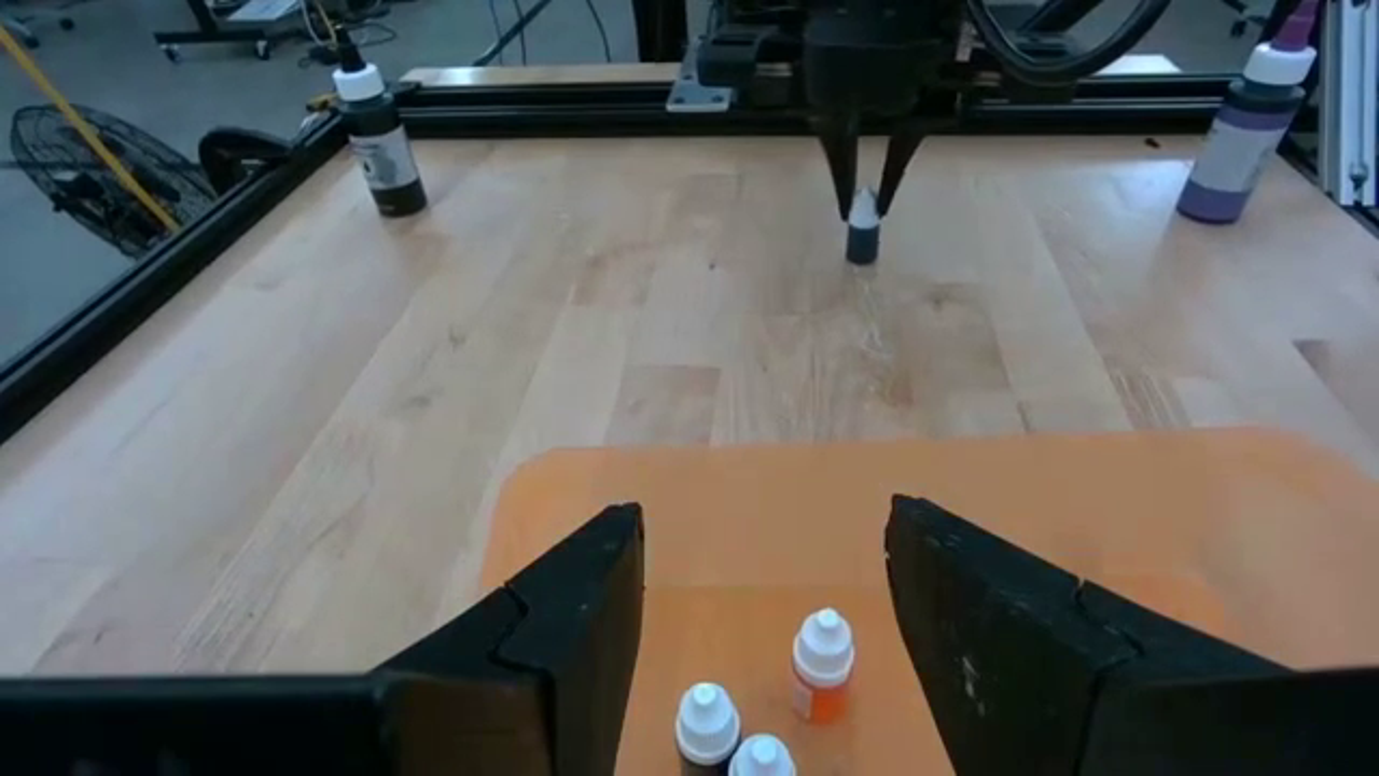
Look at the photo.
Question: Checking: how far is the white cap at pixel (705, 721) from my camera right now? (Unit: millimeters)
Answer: 181mm

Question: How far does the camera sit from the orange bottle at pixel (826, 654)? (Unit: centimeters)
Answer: 19.6cm

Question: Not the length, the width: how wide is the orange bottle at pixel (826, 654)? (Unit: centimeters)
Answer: 1.6cm

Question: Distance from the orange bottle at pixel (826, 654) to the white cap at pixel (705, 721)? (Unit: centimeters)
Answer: 3.9cm

